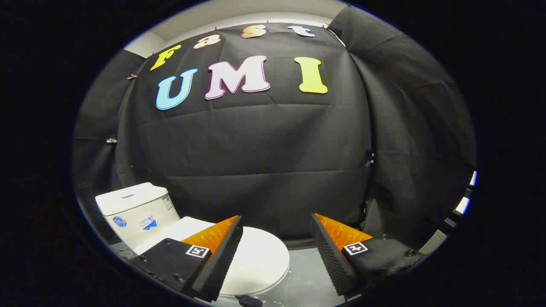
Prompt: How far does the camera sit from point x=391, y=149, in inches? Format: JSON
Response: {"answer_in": 21.9}

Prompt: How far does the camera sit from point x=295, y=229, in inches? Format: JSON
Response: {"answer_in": 29.4}

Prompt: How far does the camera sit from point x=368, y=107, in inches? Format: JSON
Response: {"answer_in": 27.3}

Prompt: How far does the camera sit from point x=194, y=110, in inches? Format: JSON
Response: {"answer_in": 25.5}

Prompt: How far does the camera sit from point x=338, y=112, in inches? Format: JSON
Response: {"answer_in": 27.4}

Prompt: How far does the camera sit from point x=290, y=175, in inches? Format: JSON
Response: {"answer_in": 28.0}

